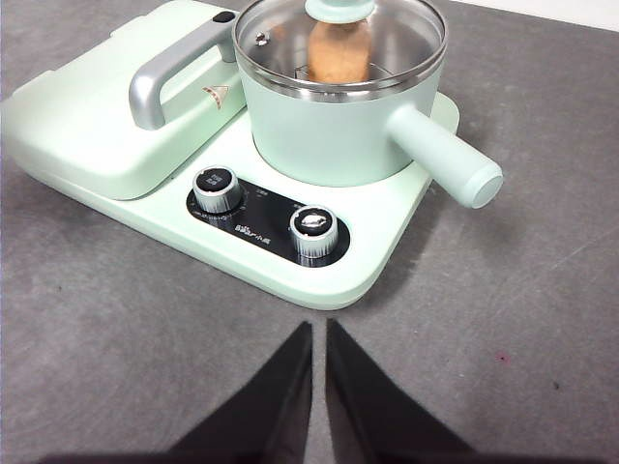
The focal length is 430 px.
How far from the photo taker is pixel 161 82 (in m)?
0.331

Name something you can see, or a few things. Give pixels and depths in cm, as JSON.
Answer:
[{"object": "orange-brown potato", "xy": [340, 53], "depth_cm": 32.1}, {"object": "steamer", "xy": [338, 127], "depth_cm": 30.2}]

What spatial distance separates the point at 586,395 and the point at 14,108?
19.46 inches

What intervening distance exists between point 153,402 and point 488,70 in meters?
0.518

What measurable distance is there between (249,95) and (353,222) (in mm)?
125

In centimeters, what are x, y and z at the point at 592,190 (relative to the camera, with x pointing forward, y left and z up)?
(41.3, -25.9, 3.7)

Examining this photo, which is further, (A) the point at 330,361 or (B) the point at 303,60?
(B) the point at 303,60

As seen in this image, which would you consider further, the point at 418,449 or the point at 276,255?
the point at 276,255

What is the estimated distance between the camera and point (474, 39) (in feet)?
1.956

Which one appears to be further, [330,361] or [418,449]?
[330,361]

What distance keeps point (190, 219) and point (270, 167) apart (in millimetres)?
80

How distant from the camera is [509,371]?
0.307 metres

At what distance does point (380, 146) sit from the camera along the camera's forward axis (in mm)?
321

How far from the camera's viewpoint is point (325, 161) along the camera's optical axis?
329 mm

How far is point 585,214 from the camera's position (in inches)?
15.57

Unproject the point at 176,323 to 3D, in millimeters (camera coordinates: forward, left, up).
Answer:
(338, 109, -72)

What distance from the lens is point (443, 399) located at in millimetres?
296

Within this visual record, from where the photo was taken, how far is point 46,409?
299 millimetres
